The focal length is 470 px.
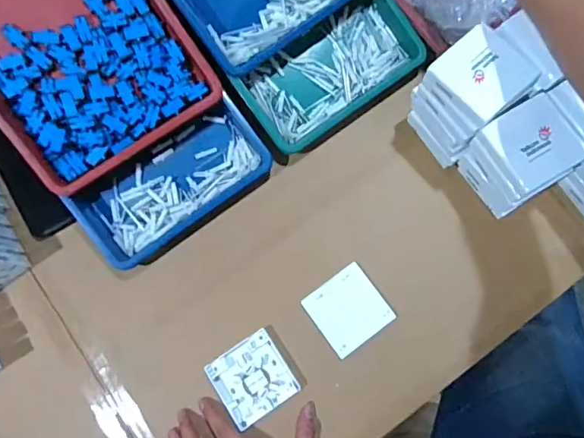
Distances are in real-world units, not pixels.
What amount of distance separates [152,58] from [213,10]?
9.9 cm

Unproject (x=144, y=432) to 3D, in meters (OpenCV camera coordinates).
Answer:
(-0.178, 0.259, 0.597)

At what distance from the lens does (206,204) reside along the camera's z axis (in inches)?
24.58

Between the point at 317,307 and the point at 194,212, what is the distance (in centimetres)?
20.0

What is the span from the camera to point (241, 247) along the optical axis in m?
0.623

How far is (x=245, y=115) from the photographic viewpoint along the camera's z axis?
0.611 m

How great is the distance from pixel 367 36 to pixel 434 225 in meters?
0.272

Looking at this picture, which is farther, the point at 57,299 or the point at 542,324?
the point at 57,299

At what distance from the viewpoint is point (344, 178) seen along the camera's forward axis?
633 millimetres

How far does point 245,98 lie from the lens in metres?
0.614

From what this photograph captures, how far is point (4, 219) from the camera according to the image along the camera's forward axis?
2.062 ft

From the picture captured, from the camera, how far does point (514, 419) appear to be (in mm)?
547

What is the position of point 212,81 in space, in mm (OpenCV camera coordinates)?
(-98, -172, 591)

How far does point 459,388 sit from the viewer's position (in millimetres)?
591

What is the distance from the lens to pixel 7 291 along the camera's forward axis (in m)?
0.634

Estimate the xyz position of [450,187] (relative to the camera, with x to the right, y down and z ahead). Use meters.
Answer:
(0.210, -0.043, 0.613)

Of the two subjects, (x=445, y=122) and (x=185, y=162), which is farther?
(x=185, y=162)

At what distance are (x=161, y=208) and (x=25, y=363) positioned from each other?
0.849 feet

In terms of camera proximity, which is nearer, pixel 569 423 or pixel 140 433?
pixel 569 423

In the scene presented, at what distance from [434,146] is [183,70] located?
1.092 feet

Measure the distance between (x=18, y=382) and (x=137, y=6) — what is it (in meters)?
0.492

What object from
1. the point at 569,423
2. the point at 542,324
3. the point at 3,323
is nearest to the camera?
the point at 569,423

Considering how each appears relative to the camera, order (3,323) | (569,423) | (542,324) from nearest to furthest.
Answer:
1. (569,423)
2. (542,324)
3. (3,323)
